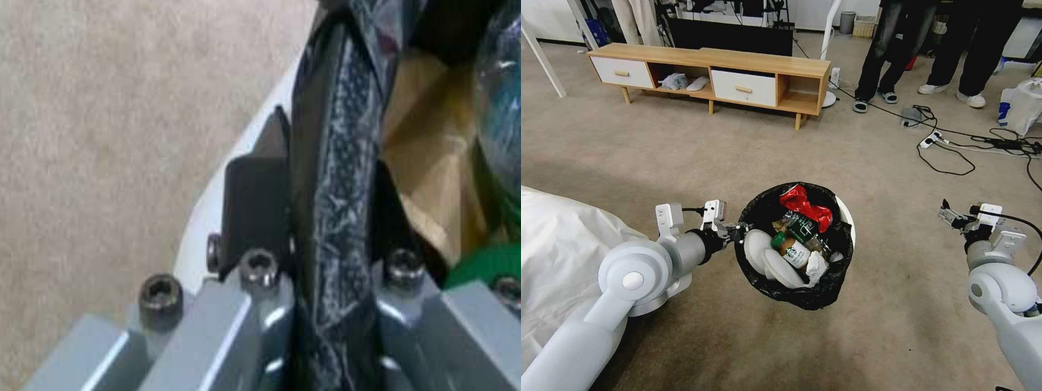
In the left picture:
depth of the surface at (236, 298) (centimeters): 8.5
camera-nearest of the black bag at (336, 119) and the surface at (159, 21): black bag at (336, 119)
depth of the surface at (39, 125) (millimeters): 548
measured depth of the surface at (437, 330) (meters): 0.084
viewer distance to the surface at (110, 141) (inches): 23.1
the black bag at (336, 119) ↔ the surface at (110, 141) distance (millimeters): 534
